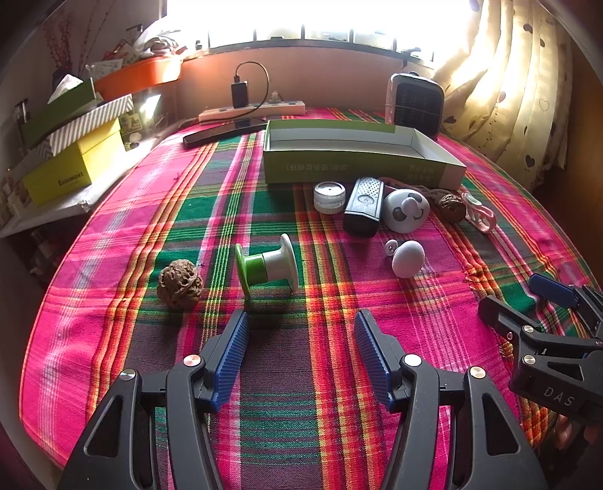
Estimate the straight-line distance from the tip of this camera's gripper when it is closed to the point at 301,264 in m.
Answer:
0.040

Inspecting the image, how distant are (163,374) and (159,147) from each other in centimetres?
44.7

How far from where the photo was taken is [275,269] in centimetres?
12.5

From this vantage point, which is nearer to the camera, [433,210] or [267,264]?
[267,264]

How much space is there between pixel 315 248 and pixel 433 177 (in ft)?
0.576

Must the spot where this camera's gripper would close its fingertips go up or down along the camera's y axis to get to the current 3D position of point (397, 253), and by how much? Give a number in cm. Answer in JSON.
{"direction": "up", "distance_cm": 3.7}

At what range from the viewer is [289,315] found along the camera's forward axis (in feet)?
0.425

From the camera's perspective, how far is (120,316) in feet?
0.395

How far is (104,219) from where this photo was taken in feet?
0.656

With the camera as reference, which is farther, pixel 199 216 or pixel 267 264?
pixel 199 216

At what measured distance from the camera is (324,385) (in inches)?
4.00

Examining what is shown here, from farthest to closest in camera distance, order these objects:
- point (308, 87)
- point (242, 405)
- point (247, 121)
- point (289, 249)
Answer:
point (308, 87) → point (247, 121) → point (289, 249) → point (242, 405)

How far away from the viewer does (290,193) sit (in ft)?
0.718

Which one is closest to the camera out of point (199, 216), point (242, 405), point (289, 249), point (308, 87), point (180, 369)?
point (180, 369)

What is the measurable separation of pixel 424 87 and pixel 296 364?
478 mm

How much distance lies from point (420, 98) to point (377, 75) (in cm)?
30.9

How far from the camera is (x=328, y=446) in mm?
79

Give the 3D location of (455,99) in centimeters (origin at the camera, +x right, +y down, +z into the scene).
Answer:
(44.6, -45.7, 44.7)

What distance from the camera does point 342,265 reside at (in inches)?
6.13

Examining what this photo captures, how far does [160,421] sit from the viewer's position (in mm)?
81

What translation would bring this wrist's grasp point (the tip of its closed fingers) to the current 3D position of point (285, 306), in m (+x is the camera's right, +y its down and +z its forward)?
(-0.009, -0.005, 0.003)

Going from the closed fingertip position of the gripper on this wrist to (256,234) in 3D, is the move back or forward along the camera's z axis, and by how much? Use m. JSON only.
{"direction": "forward", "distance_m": 0.047}

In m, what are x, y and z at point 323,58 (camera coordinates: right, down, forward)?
(0.064, -0.566, 0.482)

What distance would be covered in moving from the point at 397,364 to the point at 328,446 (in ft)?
0.173

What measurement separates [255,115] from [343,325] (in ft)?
1.694

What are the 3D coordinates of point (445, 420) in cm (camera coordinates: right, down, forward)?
(7.6, 8.6, 8.2)

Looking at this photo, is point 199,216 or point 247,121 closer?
point 199,216
